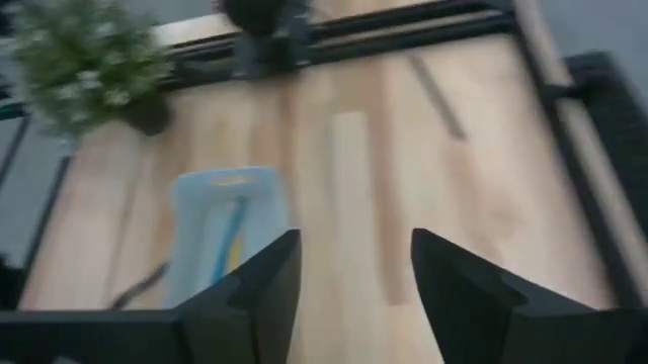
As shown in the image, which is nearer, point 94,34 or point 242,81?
point 94,34

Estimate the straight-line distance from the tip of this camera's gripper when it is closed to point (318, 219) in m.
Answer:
0.309

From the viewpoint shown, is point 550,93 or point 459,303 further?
point 550,93

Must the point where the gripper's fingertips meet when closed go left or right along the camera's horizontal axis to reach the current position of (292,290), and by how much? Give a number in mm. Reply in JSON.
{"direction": "left", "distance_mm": 19}

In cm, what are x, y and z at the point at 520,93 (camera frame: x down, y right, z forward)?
(-12.1, 26.3, 43.7)

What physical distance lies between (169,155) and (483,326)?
0.527m

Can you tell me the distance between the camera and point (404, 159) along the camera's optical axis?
430mm

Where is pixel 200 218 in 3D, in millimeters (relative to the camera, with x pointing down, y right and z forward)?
(47, -164, 432)

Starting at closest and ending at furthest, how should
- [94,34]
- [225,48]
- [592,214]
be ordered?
1. [592,214]
2. [94,34]
3. [225,48]

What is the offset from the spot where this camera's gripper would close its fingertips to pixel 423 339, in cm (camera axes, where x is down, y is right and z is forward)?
(14.4, 9.2, 23.0)

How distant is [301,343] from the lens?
0.360 m

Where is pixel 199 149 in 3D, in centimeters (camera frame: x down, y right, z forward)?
(-5.3, -19.3, 50.2)

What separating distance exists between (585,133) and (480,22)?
0.219 meters

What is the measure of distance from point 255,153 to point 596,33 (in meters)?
1.757

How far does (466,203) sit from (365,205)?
0.396ft

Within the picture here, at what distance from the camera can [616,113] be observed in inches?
15.23

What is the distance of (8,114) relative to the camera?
61.4cm

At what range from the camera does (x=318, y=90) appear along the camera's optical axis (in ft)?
1.662

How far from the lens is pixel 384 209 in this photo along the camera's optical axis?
0.406m

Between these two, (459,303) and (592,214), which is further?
(592,214)

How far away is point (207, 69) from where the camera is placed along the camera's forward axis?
21.11 inches

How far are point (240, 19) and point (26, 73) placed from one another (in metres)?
0.259

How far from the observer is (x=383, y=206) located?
0.408 m

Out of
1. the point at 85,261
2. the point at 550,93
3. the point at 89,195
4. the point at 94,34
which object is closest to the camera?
the point at 94,34

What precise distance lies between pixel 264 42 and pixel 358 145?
0.218 metres

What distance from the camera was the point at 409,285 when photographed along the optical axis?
1.194ft

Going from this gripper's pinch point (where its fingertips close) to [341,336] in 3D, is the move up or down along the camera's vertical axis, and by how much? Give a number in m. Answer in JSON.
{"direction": "down", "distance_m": 0.148}
